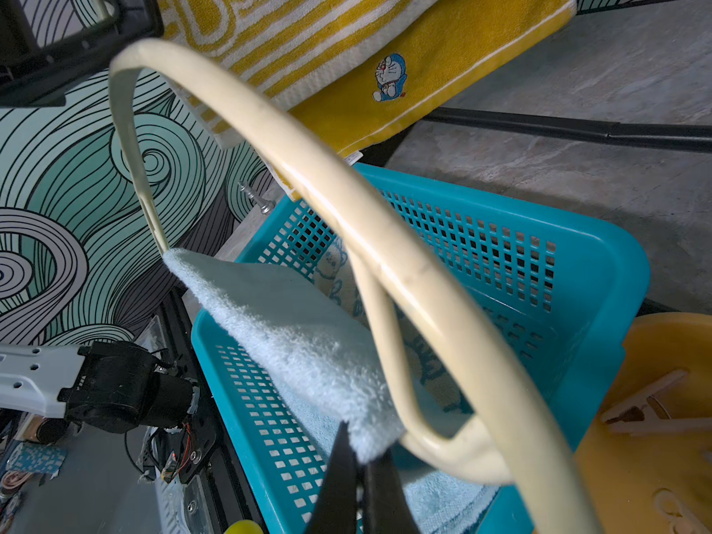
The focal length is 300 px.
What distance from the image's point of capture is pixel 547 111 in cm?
36.4

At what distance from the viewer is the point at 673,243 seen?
0.24 meters

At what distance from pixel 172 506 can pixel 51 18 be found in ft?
2.12

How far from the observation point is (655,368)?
0.20 metres

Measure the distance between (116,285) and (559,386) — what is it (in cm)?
73.8

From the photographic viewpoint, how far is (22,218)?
0.49 meters

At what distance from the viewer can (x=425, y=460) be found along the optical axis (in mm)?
81

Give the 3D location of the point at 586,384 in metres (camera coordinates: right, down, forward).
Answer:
(0.113, 0.054, 0.148)

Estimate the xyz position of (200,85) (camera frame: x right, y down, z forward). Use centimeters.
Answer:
(-3.4, -3.7, 6.5)

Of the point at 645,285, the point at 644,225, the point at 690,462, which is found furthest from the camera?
the point at 644,225

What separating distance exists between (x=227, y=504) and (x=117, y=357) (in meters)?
0.20

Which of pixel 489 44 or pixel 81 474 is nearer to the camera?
pixel 489 44

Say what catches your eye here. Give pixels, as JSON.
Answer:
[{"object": "cream hanger", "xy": [383, 240]}]

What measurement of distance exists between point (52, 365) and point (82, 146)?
36.8 centimetres

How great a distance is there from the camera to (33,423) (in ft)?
2.03

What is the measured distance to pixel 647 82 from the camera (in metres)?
0.32

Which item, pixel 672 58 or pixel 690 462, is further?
pixel 672 58

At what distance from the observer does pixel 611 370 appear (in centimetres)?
14.5
